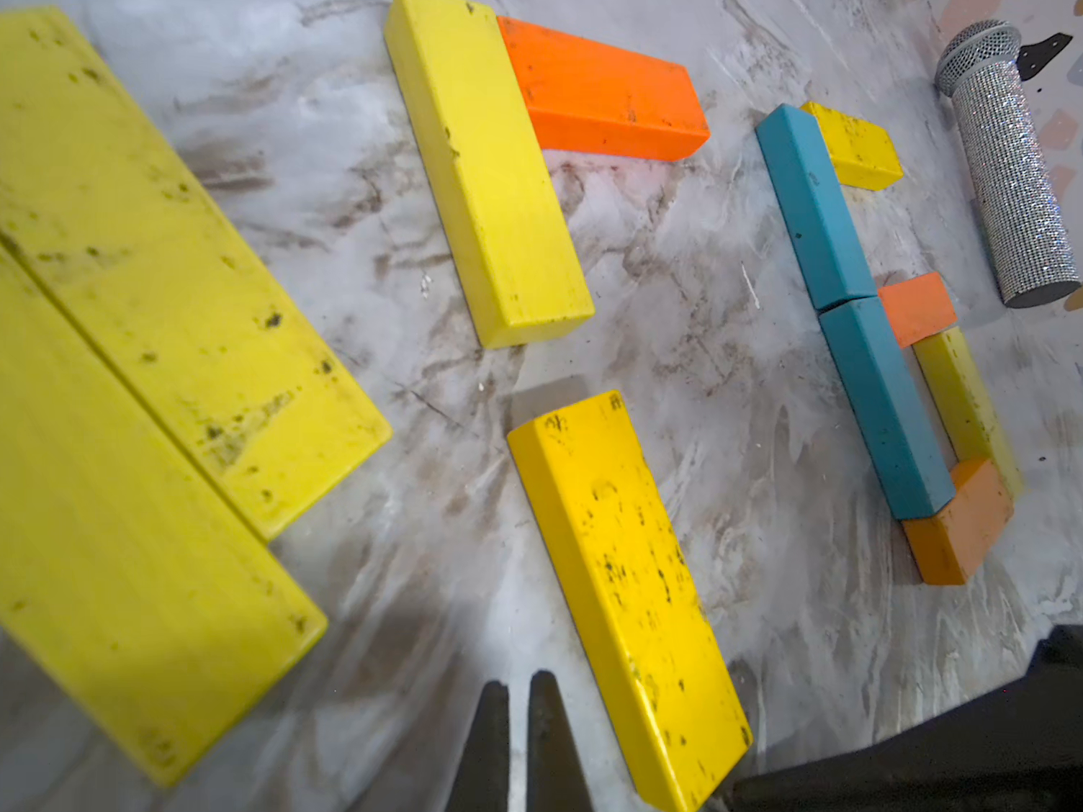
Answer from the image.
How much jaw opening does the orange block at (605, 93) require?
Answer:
approximately 35 millimetres
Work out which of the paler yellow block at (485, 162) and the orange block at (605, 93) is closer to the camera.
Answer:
the paler yellow block
